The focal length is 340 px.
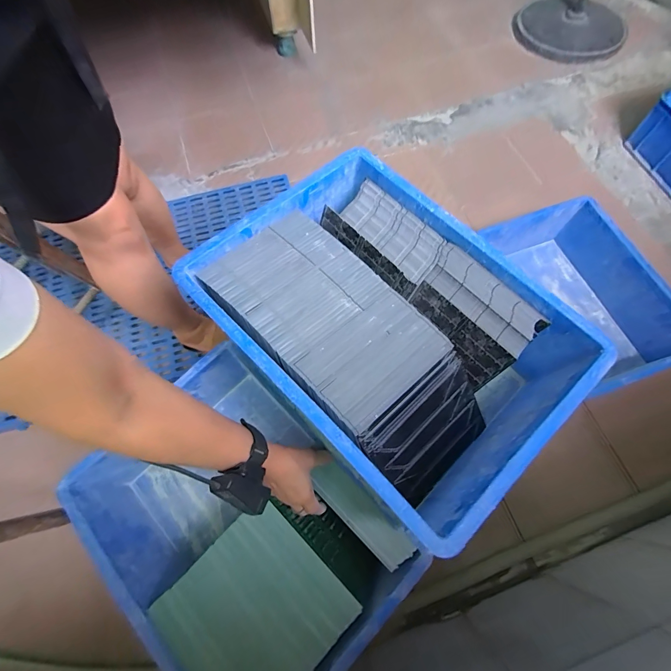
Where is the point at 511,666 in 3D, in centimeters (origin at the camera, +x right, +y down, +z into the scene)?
(25.7, 48.4, 50.0)

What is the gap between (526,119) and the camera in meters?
1.30

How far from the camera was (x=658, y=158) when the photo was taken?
1.11 metres

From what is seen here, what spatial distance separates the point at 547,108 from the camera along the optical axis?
1.31 m

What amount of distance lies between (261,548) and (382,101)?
1.87m

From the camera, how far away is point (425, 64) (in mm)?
1675

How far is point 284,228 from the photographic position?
0.51 metres

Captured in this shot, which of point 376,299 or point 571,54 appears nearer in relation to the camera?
point 376,299

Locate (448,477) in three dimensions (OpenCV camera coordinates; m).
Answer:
(0.153, 0.193, 0.466)

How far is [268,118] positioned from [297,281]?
1182mm

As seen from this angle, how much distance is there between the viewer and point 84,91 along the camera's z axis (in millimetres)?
447

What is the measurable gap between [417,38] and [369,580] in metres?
2.25

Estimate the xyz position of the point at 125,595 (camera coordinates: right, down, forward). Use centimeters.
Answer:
(-28.7, 35.6, 46.8)

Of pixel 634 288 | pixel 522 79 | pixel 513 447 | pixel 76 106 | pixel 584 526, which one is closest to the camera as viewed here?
pixel 513 447

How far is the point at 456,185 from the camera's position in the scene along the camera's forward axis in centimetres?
123.1

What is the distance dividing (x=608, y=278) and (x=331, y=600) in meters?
1.01

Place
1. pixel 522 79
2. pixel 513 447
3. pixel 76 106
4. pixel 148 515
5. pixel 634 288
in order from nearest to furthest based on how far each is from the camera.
pixel 513 447 → pixel 76 106 → pixel 148 515 → pixel 634 288 → pixel 522 79

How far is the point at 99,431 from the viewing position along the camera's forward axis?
269mm

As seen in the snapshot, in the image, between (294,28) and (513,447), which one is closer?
(513,447)

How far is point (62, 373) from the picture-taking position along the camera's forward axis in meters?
0.24

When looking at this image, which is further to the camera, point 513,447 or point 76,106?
point 76,106

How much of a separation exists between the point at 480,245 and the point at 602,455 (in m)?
0.65

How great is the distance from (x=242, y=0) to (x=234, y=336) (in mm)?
1731
